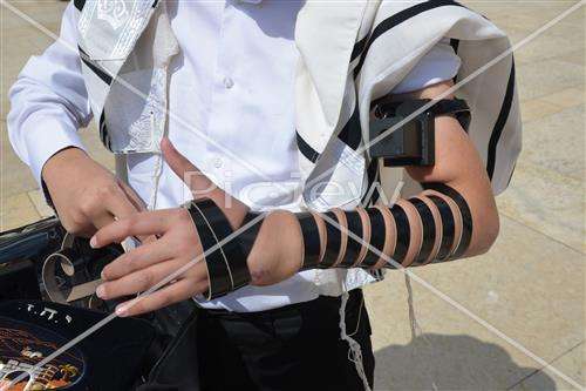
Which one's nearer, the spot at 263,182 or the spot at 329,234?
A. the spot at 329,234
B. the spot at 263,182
A. the spot at 329,234

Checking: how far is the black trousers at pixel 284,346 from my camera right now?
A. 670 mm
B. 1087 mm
B. 1087 mm

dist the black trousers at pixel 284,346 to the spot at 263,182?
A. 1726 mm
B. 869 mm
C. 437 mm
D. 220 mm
D. 220 mm

